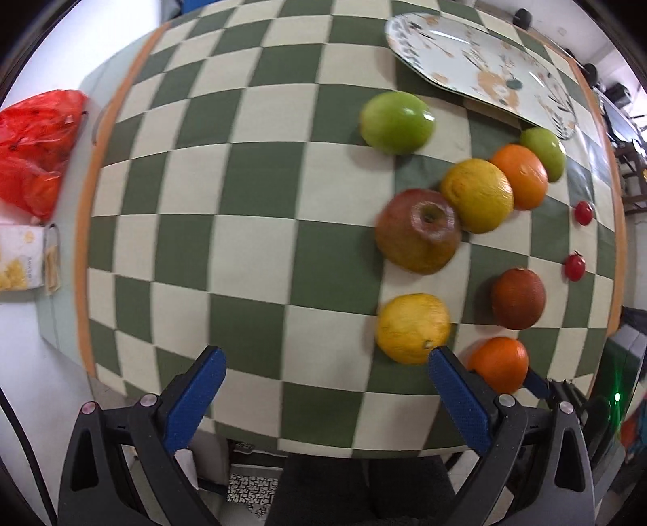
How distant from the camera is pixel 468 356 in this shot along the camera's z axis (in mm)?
203

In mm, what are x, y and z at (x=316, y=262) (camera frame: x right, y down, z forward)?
(-8, -10, 209)

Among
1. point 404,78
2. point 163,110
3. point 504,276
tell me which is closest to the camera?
point 504,276

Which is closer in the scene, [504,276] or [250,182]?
[504,276]

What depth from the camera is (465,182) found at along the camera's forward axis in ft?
0.497

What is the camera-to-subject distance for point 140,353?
9.11 inches

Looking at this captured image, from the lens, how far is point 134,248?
0.734 feet

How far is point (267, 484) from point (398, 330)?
640mm

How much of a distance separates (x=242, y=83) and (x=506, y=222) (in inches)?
12.47

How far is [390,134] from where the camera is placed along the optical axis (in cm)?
16.3

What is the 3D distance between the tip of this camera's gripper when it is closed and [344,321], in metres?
0.082

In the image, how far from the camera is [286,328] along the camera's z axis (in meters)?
0.214

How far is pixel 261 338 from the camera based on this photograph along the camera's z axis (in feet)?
0.711

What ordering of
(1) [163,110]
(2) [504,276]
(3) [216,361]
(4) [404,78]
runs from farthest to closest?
(1) [163,110]
(4) [404,78]
(2) [504,276]
(3) [216,361]

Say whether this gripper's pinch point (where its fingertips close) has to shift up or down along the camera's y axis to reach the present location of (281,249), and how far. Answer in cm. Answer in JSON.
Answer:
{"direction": "up", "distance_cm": 5.6}

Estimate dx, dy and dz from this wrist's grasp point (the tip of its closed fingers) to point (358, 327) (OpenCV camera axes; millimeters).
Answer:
(28, 10, 79)

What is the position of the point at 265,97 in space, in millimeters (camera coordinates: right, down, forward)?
(-62, -184, 203)

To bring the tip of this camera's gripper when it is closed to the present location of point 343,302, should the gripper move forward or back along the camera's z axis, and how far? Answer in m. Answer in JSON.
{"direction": "forward", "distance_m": 0.079}

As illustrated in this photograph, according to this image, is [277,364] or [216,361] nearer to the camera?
[216,361]

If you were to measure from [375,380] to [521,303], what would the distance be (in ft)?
0.481

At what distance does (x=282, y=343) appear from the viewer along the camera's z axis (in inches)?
8.49

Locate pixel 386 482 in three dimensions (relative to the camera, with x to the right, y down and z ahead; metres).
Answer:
(0.104, 0.354, 0.304)

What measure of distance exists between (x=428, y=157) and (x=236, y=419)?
33.0 centimetres

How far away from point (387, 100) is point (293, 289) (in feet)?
0.576

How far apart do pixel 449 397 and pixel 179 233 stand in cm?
25.8

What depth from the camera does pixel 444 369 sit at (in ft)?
0.307
